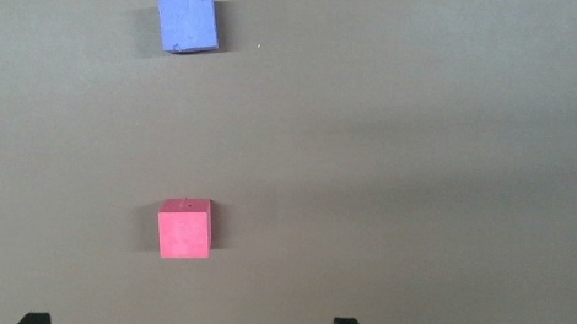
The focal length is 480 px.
Question: Reading the picture as a north-up map, is the pink cube at 184,217 further north than the purple-blue cube at 187,15?
Answer: No.

Question: Would a gripper nudging the purple-blue cube at 187,15 straight to the image's closest side edge push it right or left?
Answer: Left.

Question: Where should a robot be, right or left of the purple-blue cube at 187,15, to pull it away from the side edge of the picture it's nearest?
Answer: Right.

